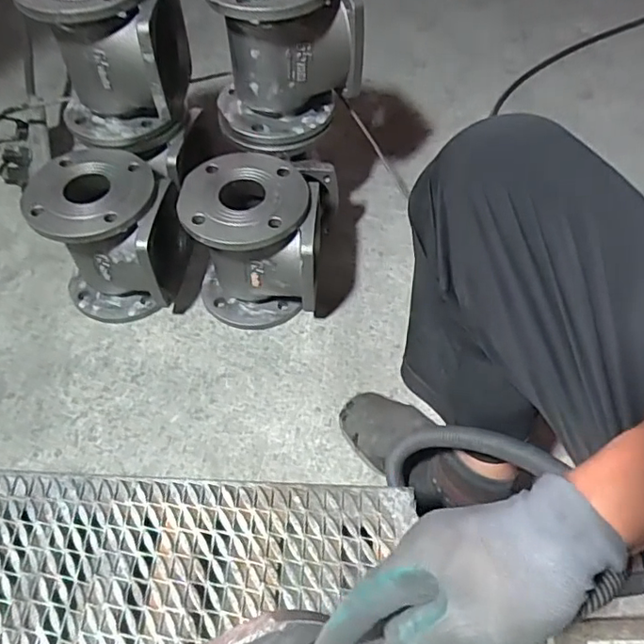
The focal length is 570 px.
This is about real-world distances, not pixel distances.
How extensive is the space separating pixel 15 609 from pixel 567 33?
4.348ft

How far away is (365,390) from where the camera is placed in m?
0.82

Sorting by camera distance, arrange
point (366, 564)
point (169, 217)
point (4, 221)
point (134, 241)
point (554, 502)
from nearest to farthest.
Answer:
point (554, 502)
point (366, 564)
point (134, 241)
point (169, 217)
point (4, 221)

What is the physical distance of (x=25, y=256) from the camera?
97.4 centimetres

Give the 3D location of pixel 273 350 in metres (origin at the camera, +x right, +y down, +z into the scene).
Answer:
(-0.073, 0.043, 0.857)

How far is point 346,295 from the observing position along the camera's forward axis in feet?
2.99

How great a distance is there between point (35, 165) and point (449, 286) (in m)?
0.86

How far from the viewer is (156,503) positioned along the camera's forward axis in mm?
539

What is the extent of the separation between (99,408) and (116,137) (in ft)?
1.26

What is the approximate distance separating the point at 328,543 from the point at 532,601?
26.3cm

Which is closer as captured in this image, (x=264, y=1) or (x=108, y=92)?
(x=264, y=1)

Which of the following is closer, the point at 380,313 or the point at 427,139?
the point at 380,313

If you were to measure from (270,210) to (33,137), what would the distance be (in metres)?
0.54

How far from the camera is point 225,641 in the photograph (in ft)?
1.13

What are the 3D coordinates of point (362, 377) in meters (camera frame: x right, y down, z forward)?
(0.060, 0.080, 0.830)

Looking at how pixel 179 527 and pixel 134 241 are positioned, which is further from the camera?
pixel 134 241

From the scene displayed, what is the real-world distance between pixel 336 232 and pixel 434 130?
0.32m

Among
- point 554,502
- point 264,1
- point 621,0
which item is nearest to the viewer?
point 554,502

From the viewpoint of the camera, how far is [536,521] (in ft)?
0.98

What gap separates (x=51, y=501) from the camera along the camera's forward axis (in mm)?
543

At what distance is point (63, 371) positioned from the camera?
2.756 feet

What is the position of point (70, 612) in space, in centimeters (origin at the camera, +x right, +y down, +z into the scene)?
(-21.5, 24.8, 48.8)

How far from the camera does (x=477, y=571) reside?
0.29 metres
